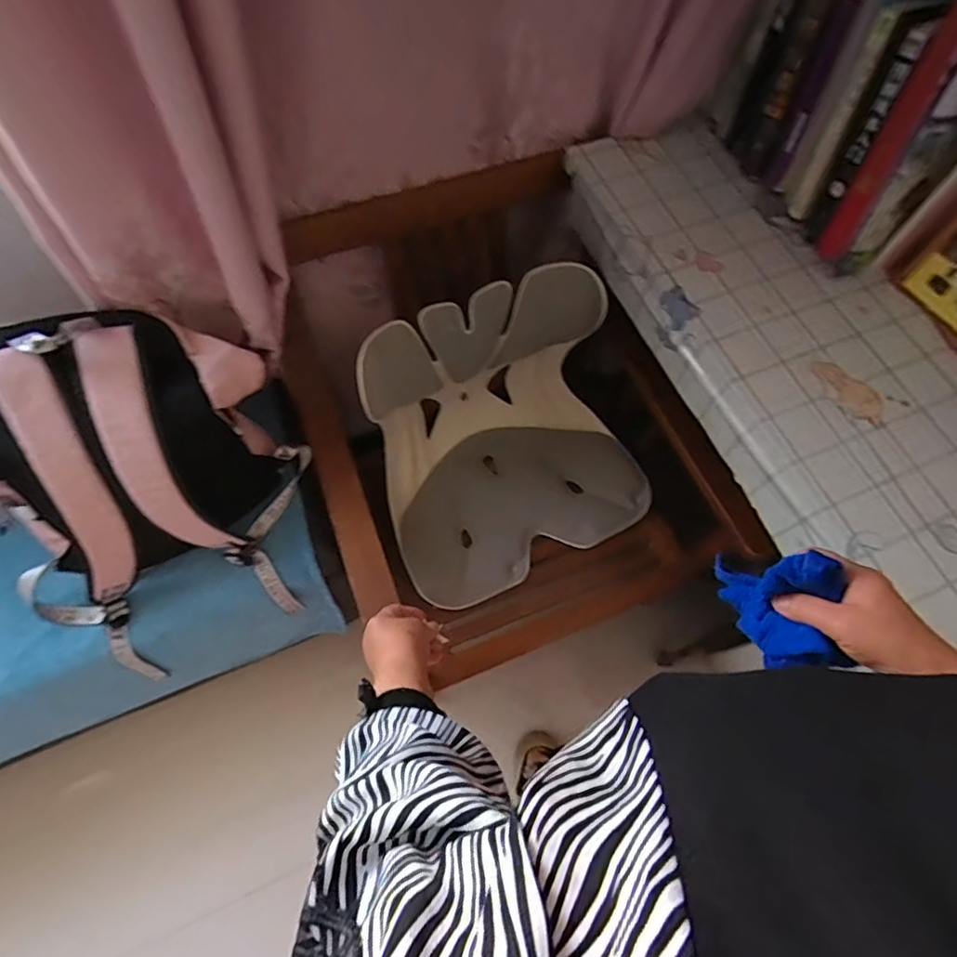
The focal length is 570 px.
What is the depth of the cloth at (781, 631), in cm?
42.6
